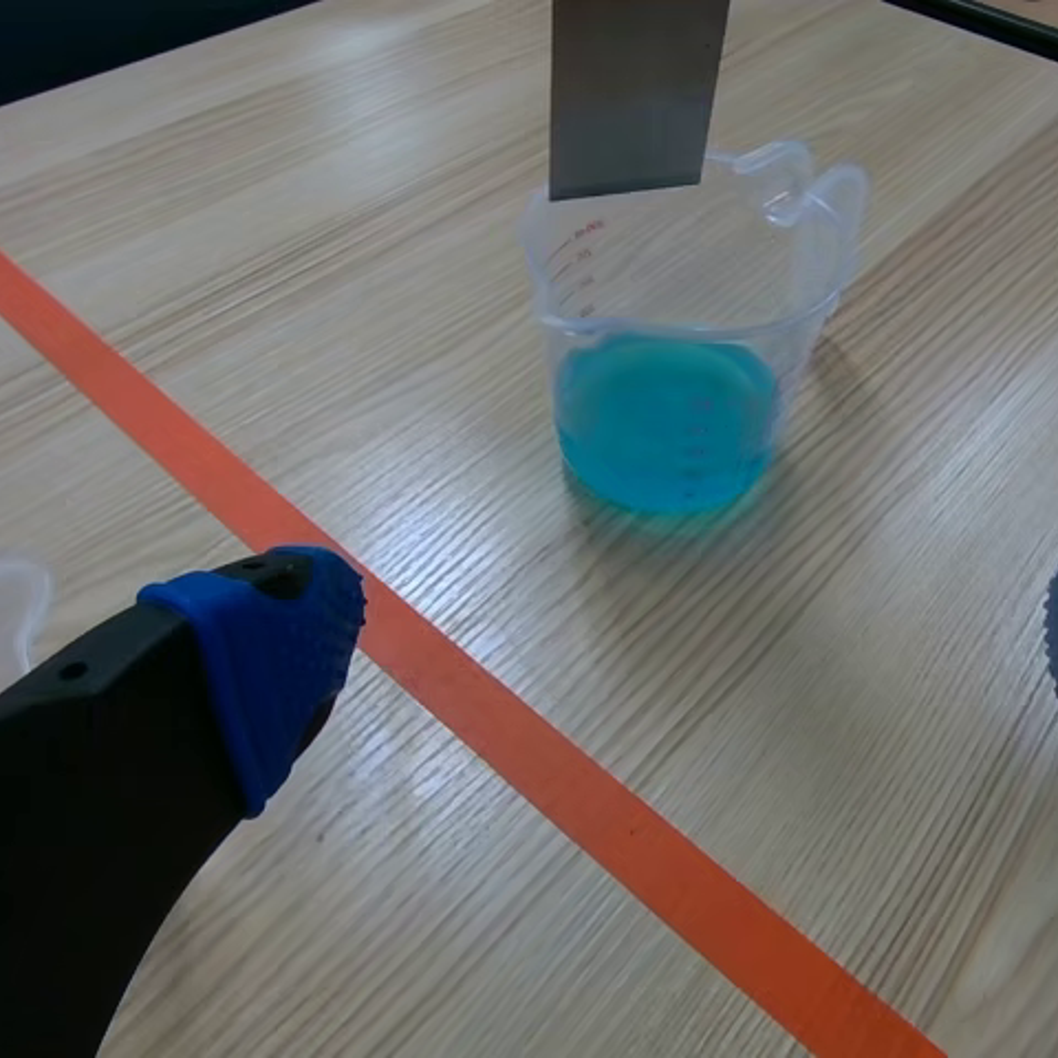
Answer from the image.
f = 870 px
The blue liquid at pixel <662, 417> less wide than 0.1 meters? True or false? True
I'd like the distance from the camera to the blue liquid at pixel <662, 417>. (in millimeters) Looks like 254 millimeters.
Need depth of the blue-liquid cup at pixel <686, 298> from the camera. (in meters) The camera is 0.314 meters from the blue-liquid cup at pixel <686, 298>.
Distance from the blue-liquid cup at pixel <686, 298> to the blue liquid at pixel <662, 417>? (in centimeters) Straight line: 8.0 centimeters.
